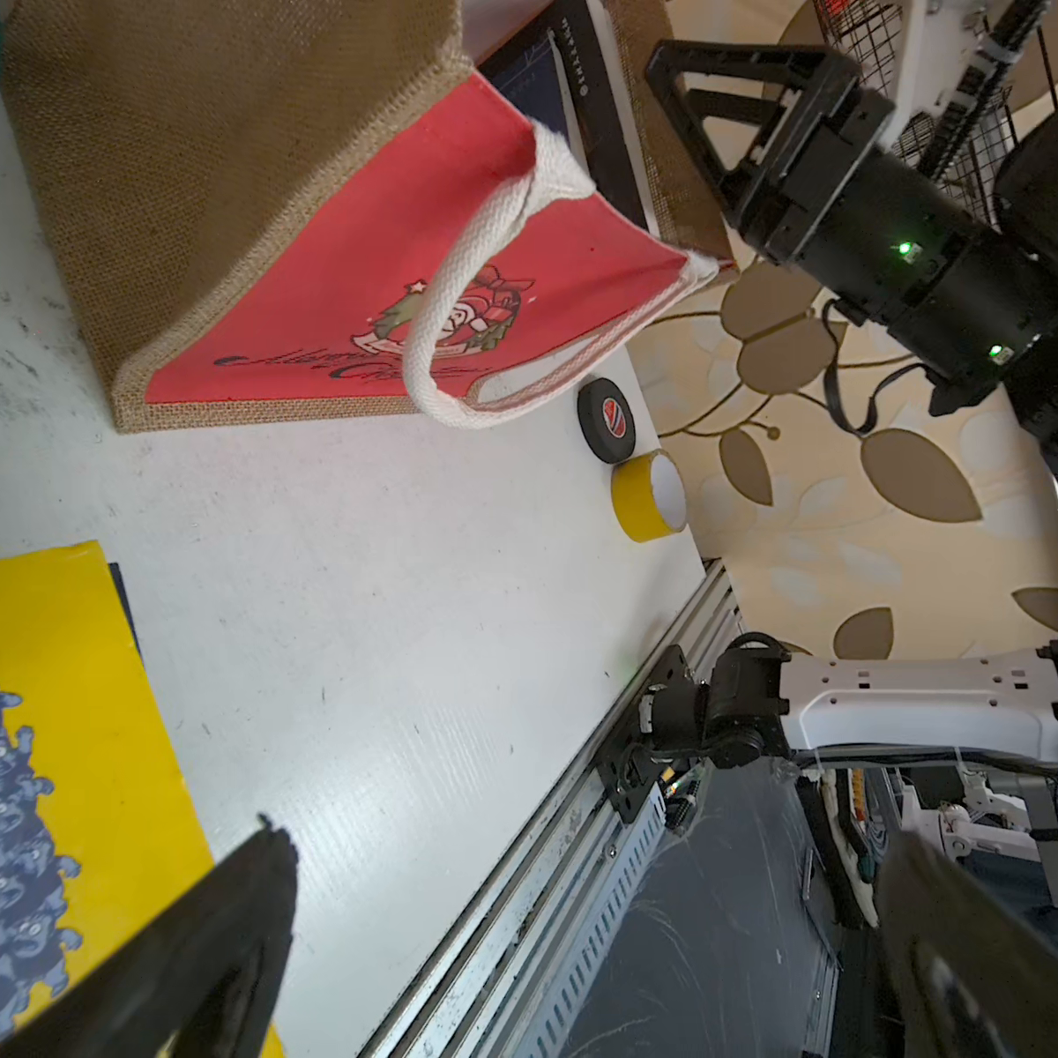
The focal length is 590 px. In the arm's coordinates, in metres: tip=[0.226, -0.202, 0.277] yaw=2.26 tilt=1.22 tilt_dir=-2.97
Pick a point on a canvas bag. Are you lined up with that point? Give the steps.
Canvas bag: pixel (301, 196)
Going straight down, the gripper lands at: (200, 861)
Gap right in the image ≈ -0.045 m (measured in the arm's xy plane; from this camera angle, the point appears right of the landing spot)
Gap up in the image ≈ 0.175 m
Image right, in the arm's axes = (cos(yaw), sin(yaw)) = (cos(2.26), sin(2.26)) = (-0.636, 0.772)
Image up, in the arm's axes = (-sin(yaw), cos(yaw)) = (-0.772, -0.636)
Move = gap right × image right + gap up × image up = -0.045 × (-0.636, 0.772) + 0.175 × (-0.772, -0.636) = (-0.106, -0.146) m
New position = tip + move = (0.226, -0.202) + (-0.106, -0.146) = (0.120, -0.348) m
Length of the move = √((-0.106)² + (-0.146)²) = 0.180 m
Lined up (within 0.02 m)? 0.180 ≥ 0.02, so no
